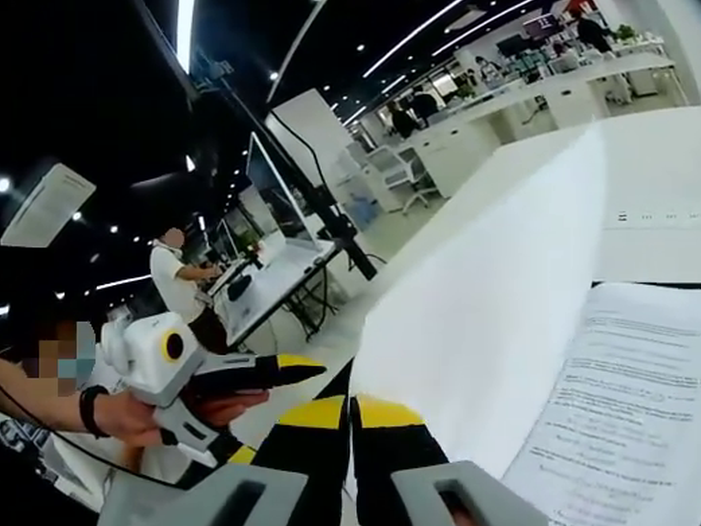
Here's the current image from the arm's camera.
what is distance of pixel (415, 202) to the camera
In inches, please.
135.2 in.

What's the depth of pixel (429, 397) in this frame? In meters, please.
About 0.258 m.

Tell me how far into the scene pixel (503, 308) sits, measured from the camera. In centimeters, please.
Looks like 29.6 cm.

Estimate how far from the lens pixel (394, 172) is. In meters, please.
3.180 m, roughly.

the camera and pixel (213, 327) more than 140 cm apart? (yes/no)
Yes.

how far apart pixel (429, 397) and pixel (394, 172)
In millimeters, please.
Around 3186 mm, point to point.

